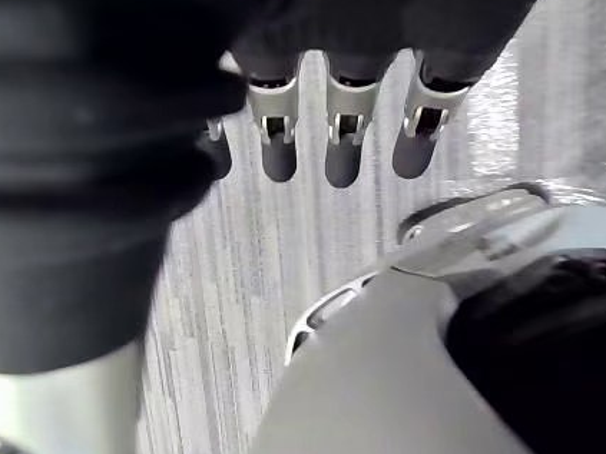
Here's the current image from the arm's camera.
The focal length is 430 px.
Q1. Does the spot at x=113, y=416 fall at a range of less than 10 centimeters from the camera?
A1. Yes.

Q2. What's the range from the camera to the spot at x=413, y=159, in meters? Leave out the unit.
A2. 0.163

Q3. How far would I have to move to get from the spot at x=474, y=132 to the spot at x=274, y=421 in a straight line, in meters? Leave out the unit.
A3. 0.533

